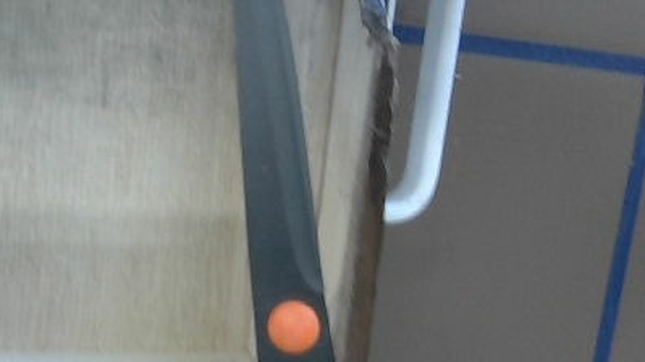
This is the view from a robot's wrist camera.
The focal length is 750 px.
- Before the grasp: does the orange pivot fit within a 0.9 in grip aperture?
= Yes
